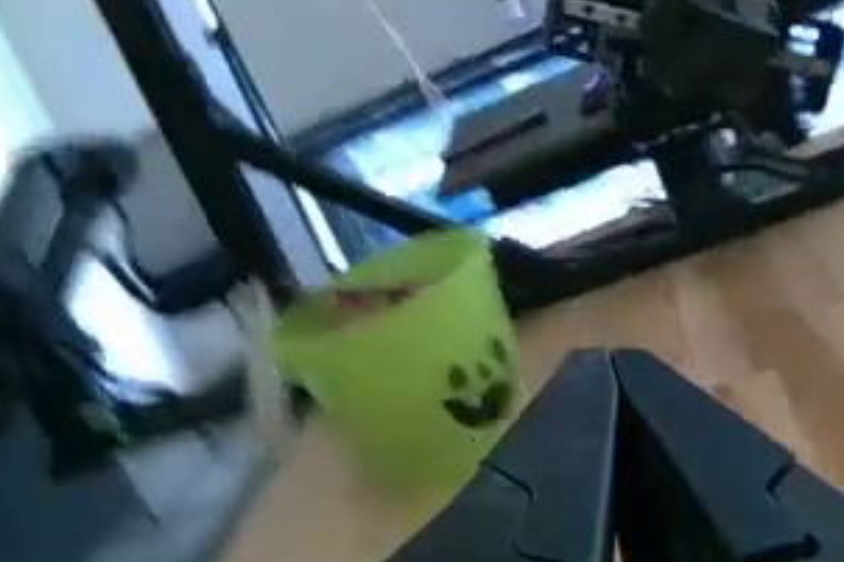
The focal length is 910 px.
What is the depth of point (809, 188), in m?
0.712
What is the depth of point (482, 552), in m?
0.060
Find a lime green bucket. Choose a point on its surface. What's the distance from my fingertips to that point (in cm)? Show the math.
Where the fingertips would meet: at (625, 387), depth ~ 10.9 cm
Lime green bucket: at (398, 350), depth ~ 49.9 cm
Forward = object depth - fingertip depth = 49.9 - 10.9 = 39.0 cm
Right of the fingertips ~ -8.7 cm
Down from the fingertips ~ 4.7 cm
Total distance = sqrt(forward**2 + right**2 + down**2) = sqrt(39.0**2 + (-8.7)**2 + 4.7**2) = 40.2 cm
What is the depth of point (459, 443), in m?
0.524
